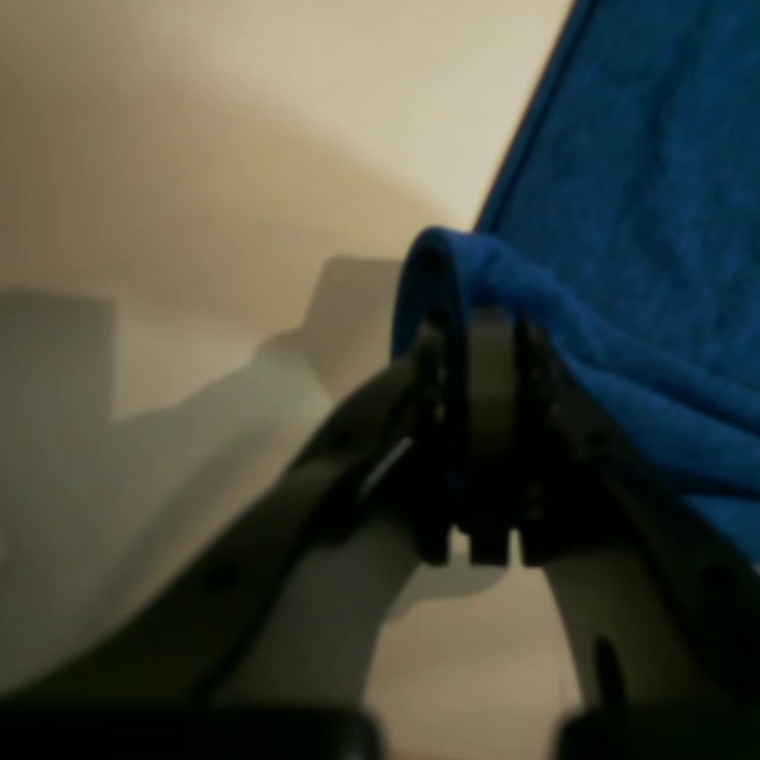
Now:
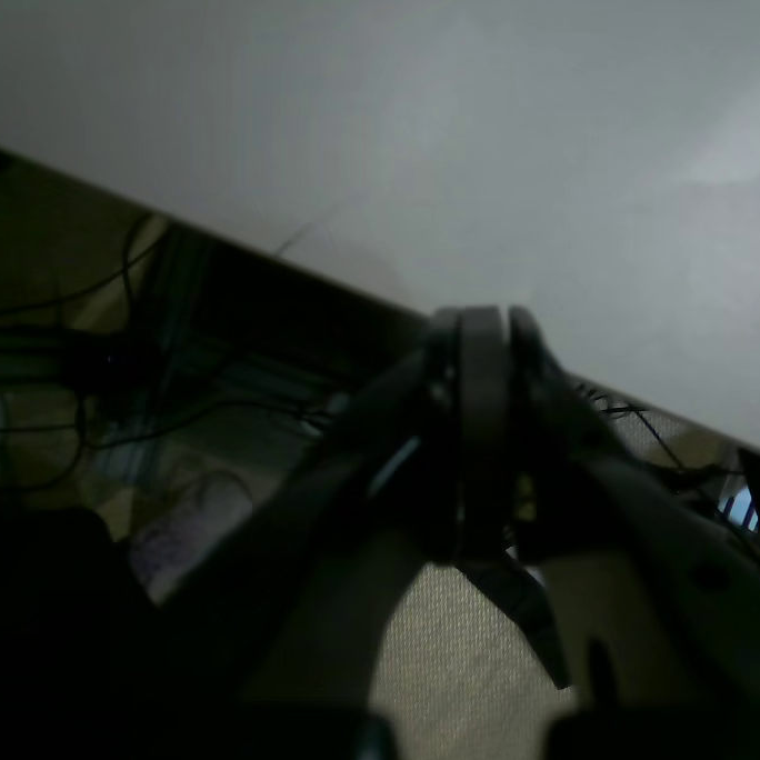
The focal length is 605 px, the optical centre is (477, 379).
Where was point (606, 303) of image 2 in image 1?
hidden
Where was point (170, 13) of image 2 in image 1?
out of view
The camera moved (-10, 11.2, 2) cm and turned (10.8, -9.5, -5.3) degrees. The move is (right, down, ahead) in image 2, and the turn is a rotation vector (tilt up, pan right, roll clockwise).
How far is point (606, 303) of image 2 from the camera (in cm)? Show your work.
Match in image 1: hidden, so can't triangulate
Estimated depth ≈ 13.4 cm
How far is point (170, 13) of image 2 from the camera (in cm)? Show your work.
Match in image 1: out of view, so can't triangulate
Estimated depth ≈ 13.6 cm
